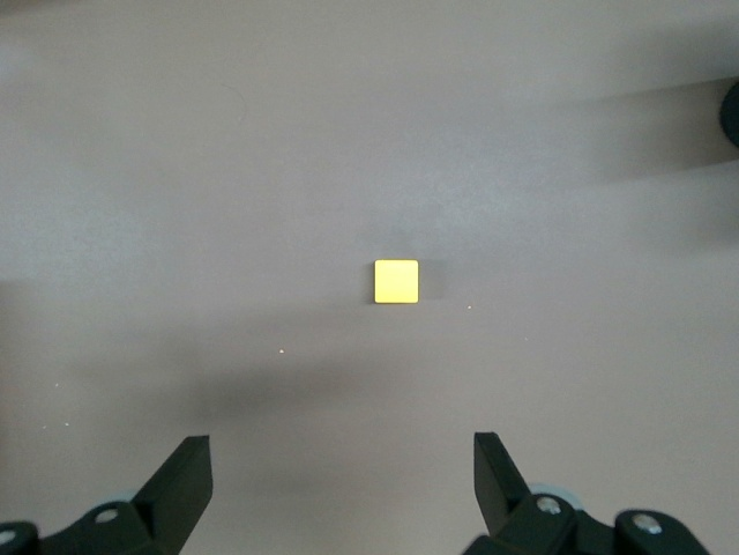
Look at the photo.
> Determine the distance from the spot at (8, 194) to the spot at (214, 389). I need it in cm. Round it. Reply in plain English.
Straight-line distance, the spot at (8, 194) to the spot at (214, 389): 37 centimetres.
> I'd like the distance from the camera to the spot at (313, 95). I need it in cm. Round it. Answer in a sentence.
The spot at (313, 95) has a depth from the camera of 55 centimetres.
> Checking: how far is the spot at (435, 423) from the spot at (684, 113)? I need it in cm. Round it. Answer in a sentence.
Taking depth into account, the spot at (435, 423) and the spot at (684, 113) are 48 centimetres apart.
